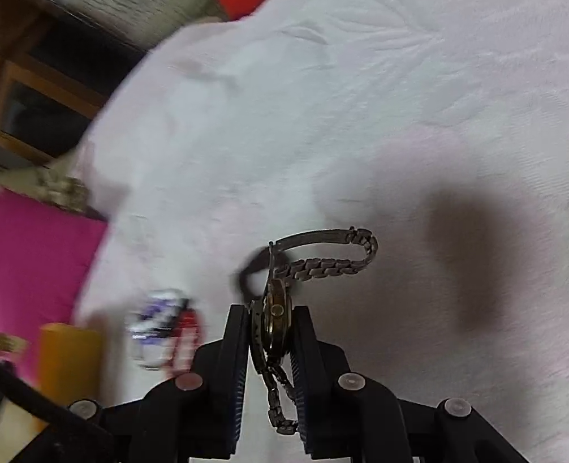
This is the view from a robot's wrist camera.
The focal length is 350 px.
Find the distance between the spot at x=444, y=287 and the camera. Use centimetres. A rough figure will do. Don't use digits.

Fourteen centimetres

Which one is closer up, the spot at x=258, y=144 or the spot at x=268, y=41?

The spot at x=258, y=144

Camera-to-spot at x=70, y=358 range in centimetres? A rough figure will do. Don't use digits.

Thirty-four centimetres

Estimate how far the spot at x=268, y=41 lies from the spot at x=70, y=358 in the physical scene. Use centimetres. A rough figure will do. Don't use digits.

Forty-five centimetres

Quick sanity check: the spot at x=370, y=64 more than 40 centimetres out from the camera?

Nope

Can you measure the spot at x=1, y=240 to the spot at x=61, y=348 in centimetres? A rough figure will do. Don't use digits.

Forty-one centimetres

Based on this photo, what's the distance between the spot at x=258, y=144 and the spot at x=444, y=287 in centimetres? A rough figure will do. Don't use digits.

Twenty centimetres

